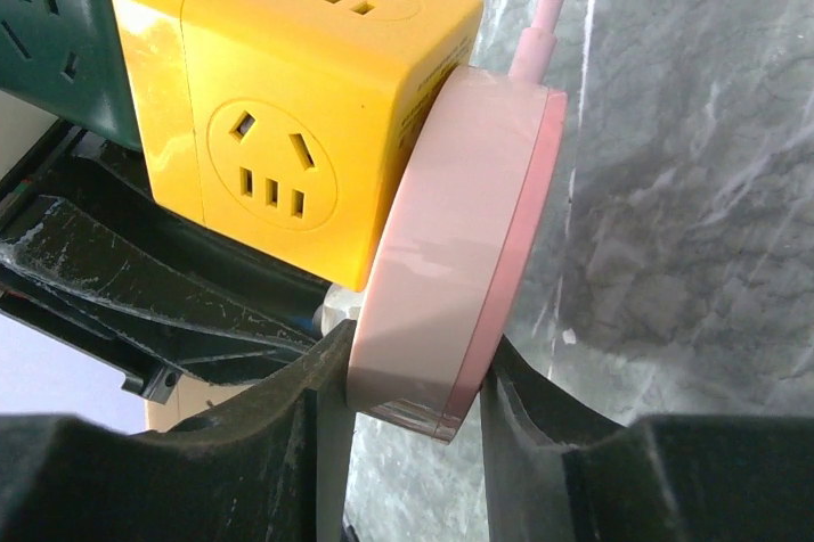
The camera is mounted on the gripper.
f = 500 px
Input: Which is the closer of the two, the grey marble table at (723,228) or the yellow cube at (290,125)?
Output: The yellow cube
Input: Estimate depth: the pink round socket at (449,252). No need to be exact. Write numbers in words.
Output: Ten centimetres
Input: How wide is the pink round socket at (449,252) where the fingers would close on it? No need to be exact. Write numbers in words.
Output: Three centimetres
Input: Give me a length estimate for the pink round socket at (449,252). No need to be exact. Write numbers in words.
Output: Eight centimetres
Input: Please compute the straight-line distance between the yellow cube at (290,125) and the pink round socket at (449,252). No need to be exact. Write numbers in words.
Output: Four centimetres
